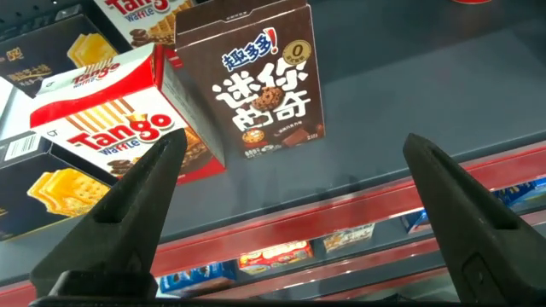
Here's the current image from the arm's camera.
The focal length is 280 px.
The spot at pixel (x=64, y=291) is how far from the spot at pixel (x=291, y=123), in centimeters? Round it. 22
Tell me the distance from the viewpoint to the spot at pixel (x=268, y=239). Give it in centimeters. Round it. 28
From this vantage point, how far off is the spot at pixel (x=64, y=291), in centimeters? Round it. 6
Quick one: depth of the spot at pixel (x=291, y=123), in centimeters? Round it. 26
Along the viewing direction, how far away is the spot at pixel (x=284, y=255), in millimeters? 564
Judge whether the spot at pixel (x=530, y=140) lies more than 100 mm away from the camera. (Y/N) Y.
